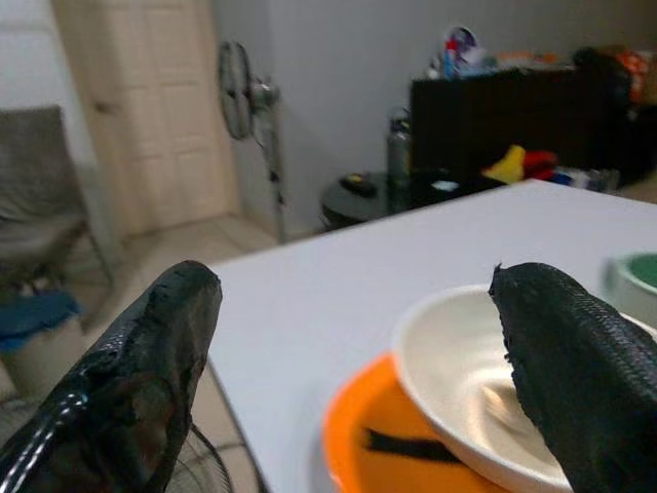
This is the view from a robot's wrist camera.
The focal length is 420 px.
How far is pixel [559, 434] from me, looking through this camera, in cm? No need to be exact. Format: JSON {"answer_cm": 8}
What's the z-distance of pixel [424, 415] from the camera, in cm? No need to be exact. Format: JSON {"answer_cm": 22}
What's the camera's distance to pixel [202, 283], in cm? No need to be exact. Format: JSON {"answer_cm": 9}
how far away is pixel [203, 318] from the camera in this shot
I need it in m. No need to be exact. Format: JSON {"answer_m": 0.09}
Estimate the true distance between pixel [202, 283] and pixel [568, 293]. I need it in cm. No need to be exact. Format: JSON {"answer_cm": 7}
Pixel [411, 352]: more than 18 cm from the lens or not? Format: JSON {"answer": true}
